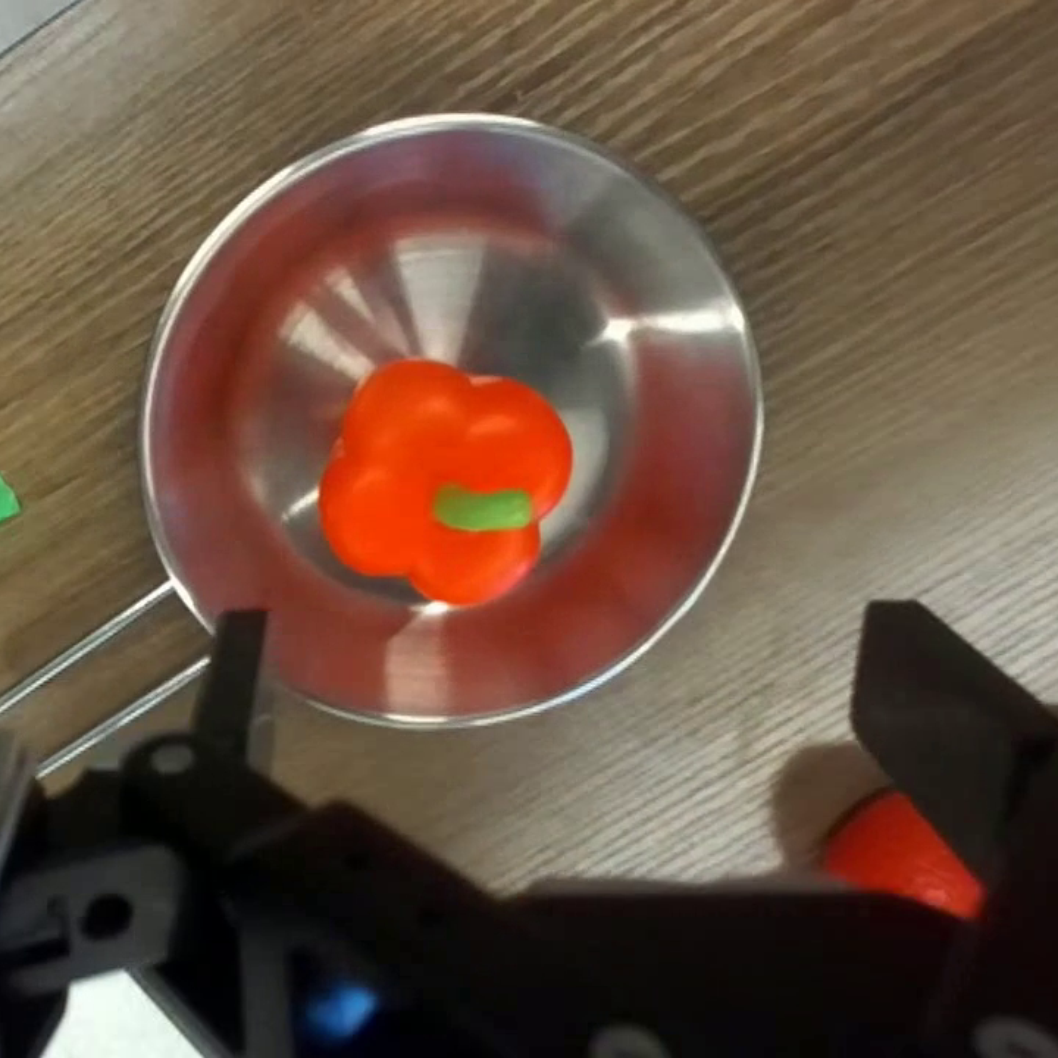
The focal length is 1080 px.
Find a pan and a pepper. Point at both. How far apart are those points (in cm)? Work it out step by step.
Pan: pixel (664, 454), depth ≈ 26.4 cm
Pepper: pixel (400, 463), depth ≈ 23.0 cm
Difference in the image plane ≈ 6.5 cm
Depth difference = 26.4 - 23.0 = 3.4 cm
Distance = √(difference in the image plane² + depth difference²) = √(6.5² + 3.4²) = 7.3 cm
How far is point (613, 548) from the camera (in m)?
0.272
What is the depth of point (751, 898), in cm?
9.6
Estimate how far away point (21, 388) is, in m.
0.252
